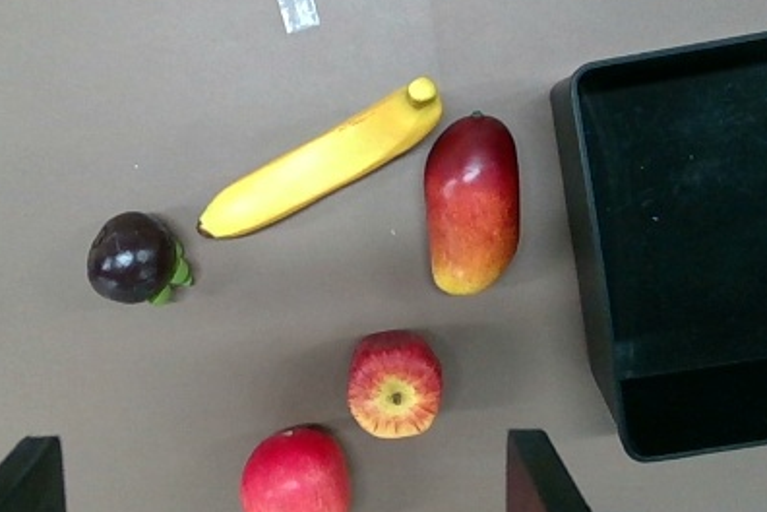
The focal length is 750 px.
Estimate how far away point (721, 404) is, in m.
0.485
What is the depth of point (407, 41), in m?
0.529
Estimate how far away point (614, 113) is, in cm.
52.3
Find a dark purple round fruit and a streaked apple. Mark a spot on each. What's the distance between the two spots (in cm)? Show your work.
Dark purple round fruit: at (130, 264), depth ~ 49.9 cm
Streaked apple: at (394, 369), depth ~ 48.7 cm
Offset across the image ~ 18.6 cm
Depth offset = 49.9 - 48.7 = 1.2 cm
Straight-line distance = sqrt(offset across the image**2 + depth offset**2) = sqrt(18.6**2 + 1.2**2) = 18.6 cm
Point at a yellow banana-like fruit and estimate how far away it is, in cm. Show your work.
Pixel: (384, 128)
Edges: (203, 233), (438, 99)
Span in pixels = sqrt((438 - 203)**2 + (233 - 99)**2) = 271 px
Real span ~ 18.5 cm
Depth = focal length * real span / span in pixels = 750 * 18.5 / 271 = 51.2 cm
